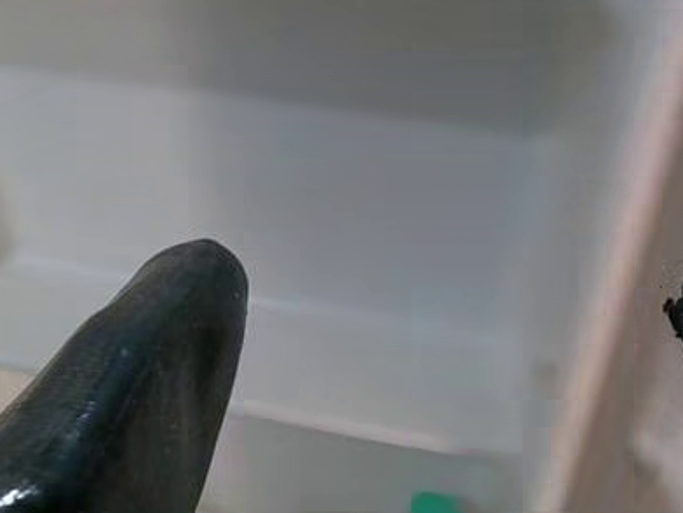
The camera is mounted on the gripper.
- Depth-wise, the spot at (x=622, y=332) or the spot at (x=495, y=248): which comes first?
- The spot at (x=622, y=332).
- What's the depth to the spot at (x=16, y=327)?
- Approximately 37 centimetres.
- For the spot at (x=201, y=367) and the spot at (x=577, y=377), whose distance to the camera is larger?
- The spot at (x=577, y=377).
